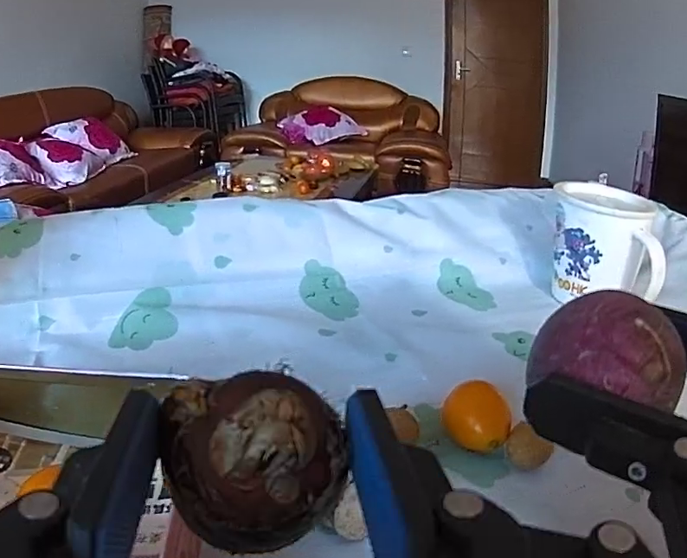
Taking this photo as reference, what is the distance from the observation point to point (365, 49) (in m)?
4.032

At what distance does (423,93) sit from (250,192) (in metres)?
2.664

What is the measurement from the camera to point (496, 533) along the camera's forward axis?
7.3 cm

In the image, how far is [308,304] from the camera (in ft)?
1.344

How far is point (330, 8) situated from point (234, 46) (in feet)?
2.910

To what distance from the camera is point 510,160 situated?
13.945 feet

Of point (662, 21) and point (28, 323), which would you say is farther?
point (662, 21)

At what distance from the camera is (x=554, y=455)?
0.258 metres

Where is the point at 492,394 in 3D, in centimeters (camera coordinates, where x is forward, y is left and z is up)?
(26.3, -7.9, -5.9)

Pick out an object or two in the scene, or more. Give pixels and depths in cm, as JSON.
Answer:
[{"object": "tablecloth", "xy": [233, 285], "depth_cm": 40.5}, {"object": "dark brown mangosteen", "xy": [256, 466], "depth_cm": 9.9}, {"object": "white mug", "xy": [599, 253], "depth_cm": 39.9}]

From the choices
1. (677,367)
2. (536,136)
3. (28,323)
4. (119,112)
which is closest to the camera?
(677,367)

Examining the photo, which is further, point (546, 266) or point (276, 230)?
point (546, 266)

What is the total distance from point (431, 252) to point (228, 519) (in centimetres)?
38.9

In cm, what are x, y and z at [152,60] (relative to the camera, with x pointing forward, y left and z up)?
(399.3, 156.1, 185.9)

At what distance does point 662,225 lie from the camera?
515 mm

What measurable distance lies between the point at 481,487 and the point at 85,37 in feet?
13.350

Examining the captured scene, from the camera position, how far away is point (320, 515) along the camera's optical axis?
105 mm

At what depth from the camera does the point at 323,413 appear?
113 mm
